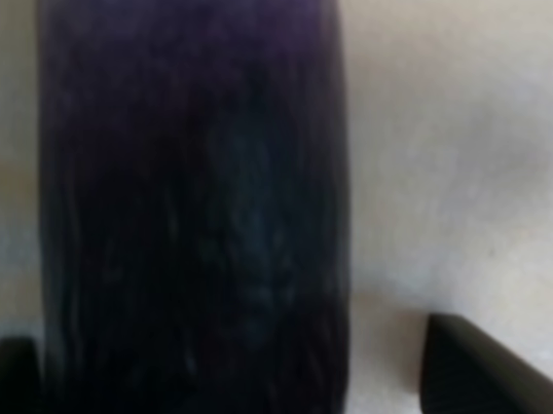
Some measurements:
How far does the spot at (404, 189) lie from the point of view of this shot, in meters? Leave out the unit. 0.143
Tell which is farther away: the spot at (418, 257) or the spot at (14, 9). spot at (418, 257)
is the spot at (398, 50) closer than 0.24 meters to the camera
(Y/N) Y
For this image, determine the depth of the spot at (379, 139). In meters, please. Leave out the unit. 0.139
How far is the spot at (542, 245) from me, looking through this camera, in meters? Leave out the unit. 0.151
